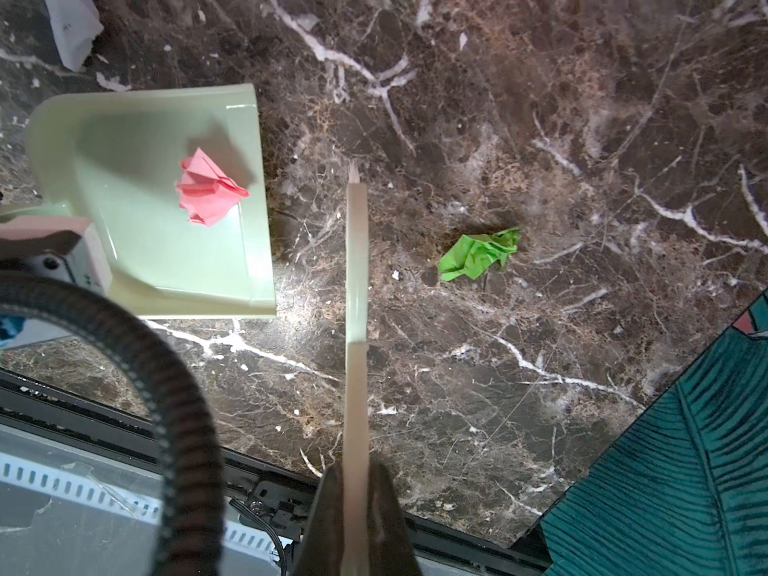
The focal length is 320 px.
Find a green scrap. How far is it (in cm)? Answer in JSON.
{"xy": [480, 255], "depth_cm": 25.8}
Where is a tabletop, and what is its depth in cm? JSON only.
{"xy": [543, 125], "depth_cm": 23.8}
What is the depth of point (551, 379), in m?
0.324
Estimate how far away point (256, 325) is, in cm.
28.2
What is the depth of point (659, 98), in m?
0.236
